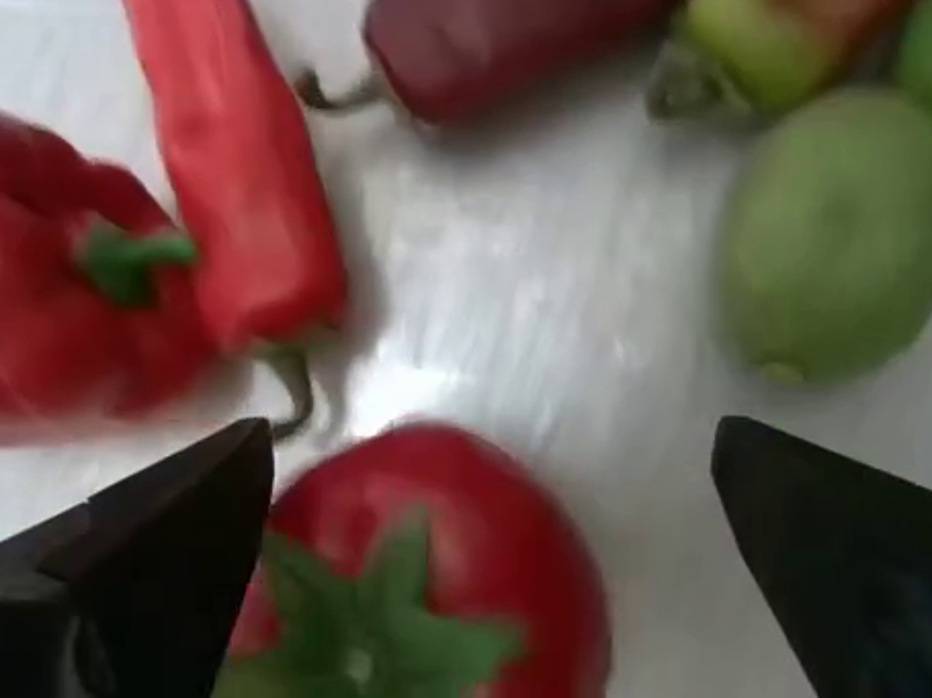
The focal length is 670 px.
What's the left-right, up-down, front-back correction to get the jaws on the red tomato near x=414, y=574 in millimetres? 13 mm to the left; 13 mm down; 14 mm back
